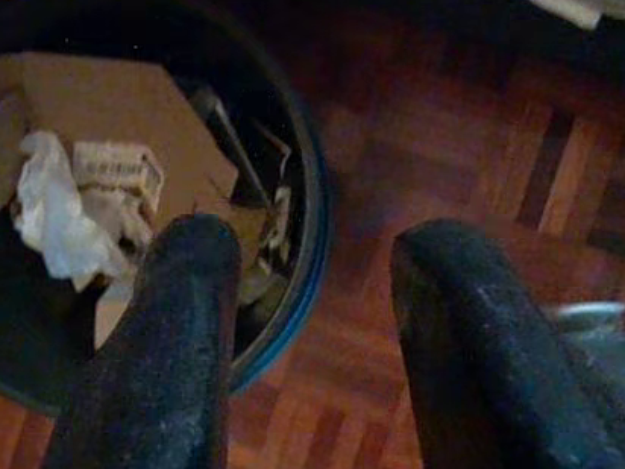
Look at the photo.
[request] What is the depth value of the surface at (81,140)?
[reply] About 504 mm.
[request] What depth would a depth sensor at the camera report for the surface at (141,102)?
[reply] About 485 mm.
[request] What's the distance from my viewpoint to the surface at (454,340)?
[reply] About 75 mm.
